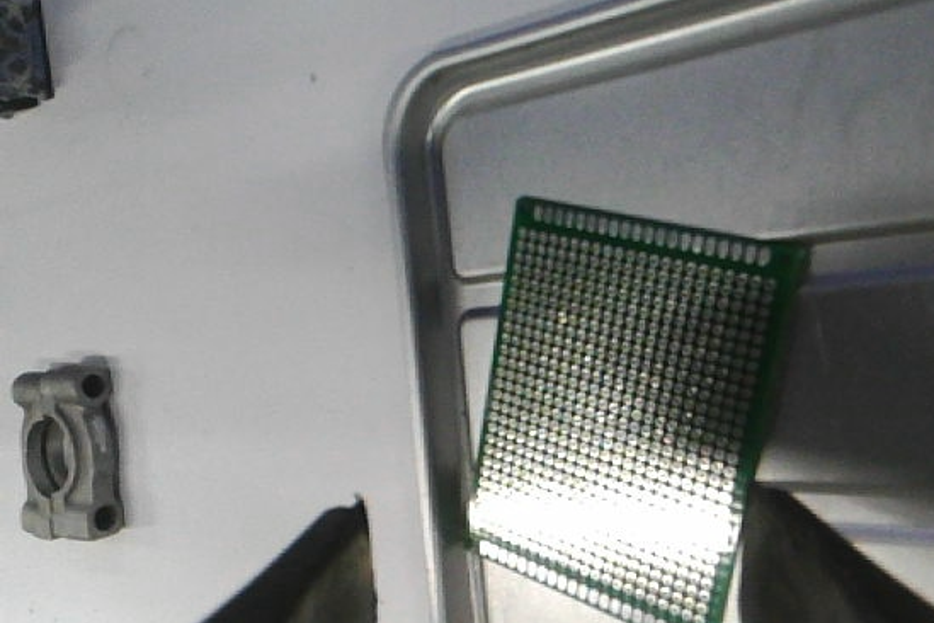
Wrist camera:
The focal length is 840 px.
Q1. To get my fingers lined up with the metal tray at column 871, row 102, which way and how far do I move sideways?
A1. Right: 2.0 inches

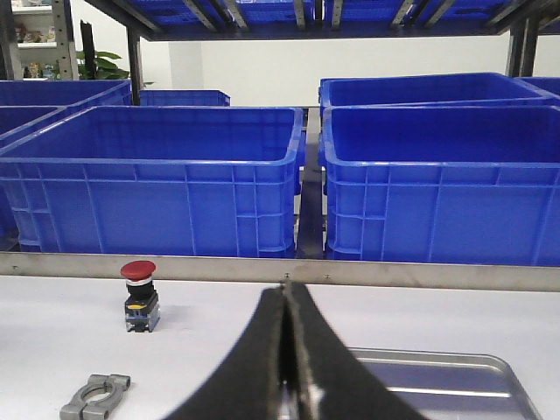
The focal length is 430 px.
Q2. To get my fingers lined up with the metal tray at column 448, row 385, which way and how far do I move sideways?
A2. Right: 6.1 inches

